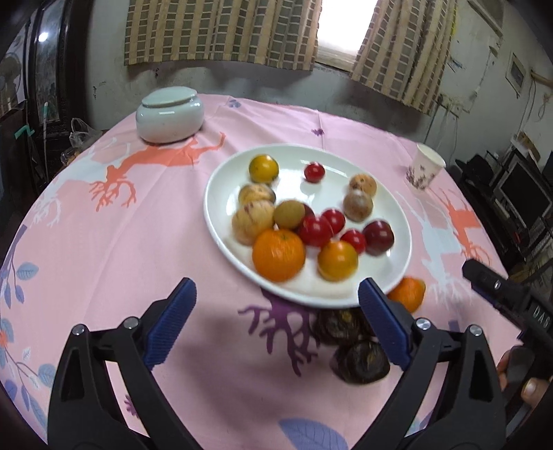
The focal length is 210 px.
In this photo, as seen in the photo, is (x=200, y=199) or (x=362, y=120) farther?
(x=362, y=120)

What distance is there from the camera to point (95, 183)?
233 mm

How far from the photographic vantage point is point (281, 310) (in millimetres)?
179

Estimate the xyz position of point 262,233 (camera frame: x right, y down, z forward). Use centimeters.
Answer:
(-1.2, 1.2, 18.5)

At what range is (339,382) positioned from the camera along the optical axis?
0.455 feet

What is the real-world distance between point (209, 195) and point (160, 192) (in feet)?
0.282

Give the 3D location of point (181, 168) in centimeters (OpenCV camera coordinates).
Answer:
(-14.0, -7.6, 28.7)

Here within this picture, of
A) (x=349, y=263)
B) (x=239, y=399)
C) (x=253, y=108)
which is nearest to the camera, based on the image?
(x=239, y=399)

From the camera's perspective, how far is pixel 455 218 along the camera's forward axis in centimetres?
32.2

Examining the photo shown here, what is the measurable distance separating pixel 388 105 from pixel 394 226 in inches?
37.38

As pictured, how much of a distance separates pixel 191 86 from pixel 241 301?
1055mm

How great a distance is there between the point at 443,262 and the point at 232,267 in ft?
1.001

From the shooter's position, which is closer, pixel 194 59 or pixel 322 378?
pixel 322 378

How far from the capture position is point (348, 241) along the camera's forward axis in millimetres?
213

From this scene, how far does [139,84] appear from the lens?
78.2cm

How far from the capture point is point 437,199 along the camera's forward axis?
36.3 cm

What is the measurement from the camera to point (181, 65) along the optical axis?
0.752m

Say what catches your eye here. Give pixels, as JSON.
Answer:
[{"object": "bright window", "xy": [345, 24]}]
